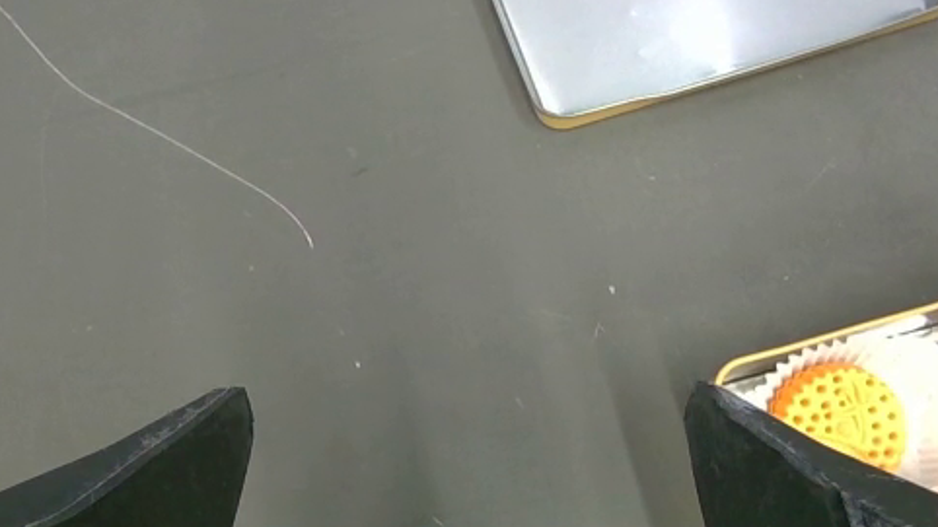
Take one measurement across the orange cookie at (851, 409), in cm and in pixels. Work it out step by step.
Physical size ≈ 4.4 cm
Opposite edges: (788, 378), (905, 437)
Size in pixels = √((905 - 788)² + (437 - 378)²) = 131 px
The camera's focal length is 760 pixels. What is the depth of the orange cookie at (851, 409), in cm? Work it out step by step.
Depth = focal length × physical size / size in pixels = 760 × 4.4 / 131 = 25.5 cm
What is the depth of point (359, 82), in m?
0.348
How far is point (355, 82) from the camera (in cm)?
34.8
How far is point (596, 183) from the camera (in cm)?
31.9
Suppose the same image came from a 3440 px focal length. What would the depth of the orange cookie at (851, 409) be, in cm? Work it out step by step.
Depth = focal length × physical size / size in pixels = 3440 × 4.4 / 131 = 115.5 cm
